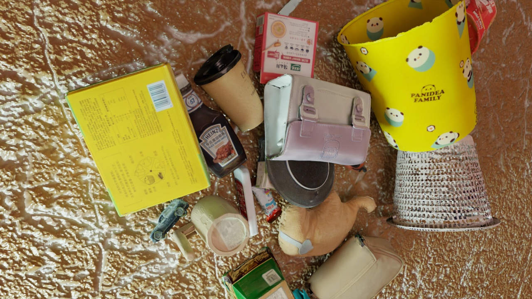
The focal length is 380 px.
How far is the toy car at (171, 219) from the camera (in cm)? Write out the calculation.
Opposite edges: (184, 201), (151, 239)
True span across the line of sight ~ 9.2 cm
Apparent span = sqrt((184 - 151)**2 + (239 - 201)**2) = 50 px
Depth = focal length * true span / apparent span = 380 * 9.2 / 50 = 69.9 cm
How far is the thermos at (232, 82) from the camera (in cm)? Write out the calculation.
Opposite edges: (205, 61), (263, 121)
True span across the line of sight ~ 14.6 cm
Apparent span = sqrt((263 - 205)**2 + (121 - 61)**2) = 83 px
Depth = focal length * true span / apparent span = 380 * 14.6 / 83 = 66.8 cm
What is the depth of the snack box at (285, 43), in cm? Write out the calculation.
Opposite edges: (265, 12), (265, 84)
True span across the line of sight ~ 13.6 cm
Apparent span = 84 - 12 = 72 px
Depth = focal length * true span / apparent span = 380 * 13.6 / 72 = 71.8 cm
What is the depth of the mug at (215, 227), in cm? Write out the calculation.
Opposite edges: (172, 233), (250, 233)
True span across the line of sight ~ 13.9 cm
Apparent span = 250 - 172 = 78 px
Depth = focal length * true span / apparent span = 380 * 13.9 / 78 = 67.7 cm
